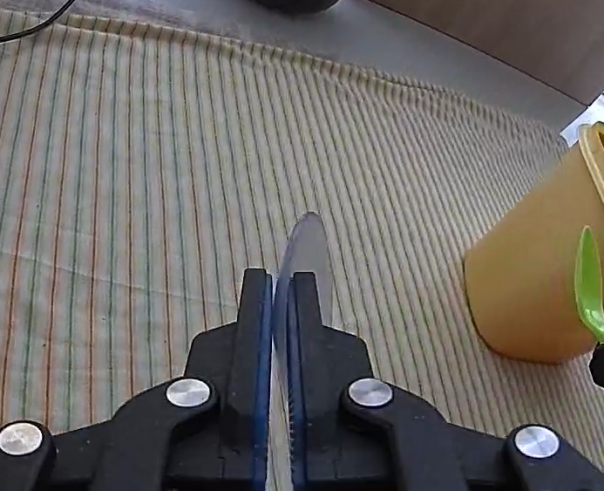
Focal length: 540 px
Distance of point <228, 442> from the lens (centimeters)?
7.6 cm
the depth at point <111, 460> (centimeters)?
6.6 cm
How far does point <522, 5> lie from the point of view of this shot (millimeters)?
631 mm
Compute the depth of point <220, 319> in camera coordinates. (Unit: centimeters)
26.4 cm
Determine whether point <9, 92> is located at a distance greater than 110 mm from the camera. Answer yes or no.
yes
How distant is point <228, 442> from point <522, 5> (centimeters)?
72.3 cm
